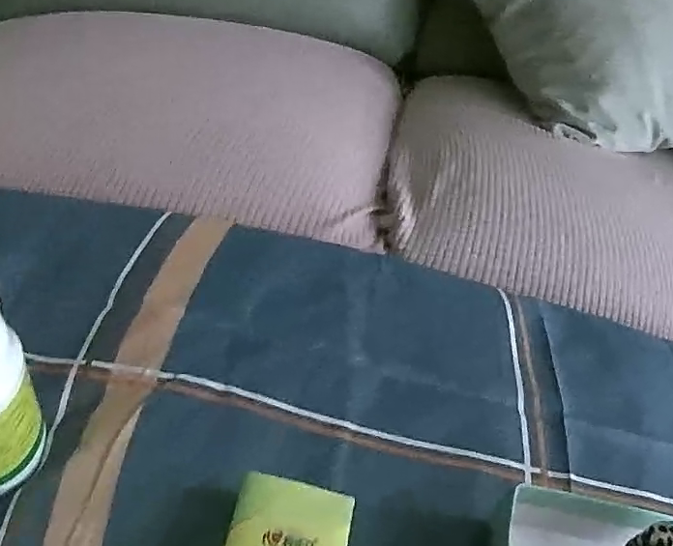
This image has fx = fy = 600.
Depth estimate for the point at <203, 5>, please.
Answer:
845 millimetres
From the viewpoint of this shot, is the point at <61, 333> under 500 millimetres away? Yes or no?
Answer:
yes
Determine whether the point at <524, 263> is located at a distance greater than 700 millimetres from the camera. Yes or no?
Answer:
no
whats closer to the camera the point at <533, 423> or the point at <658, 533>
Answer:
the point at <658, 533>
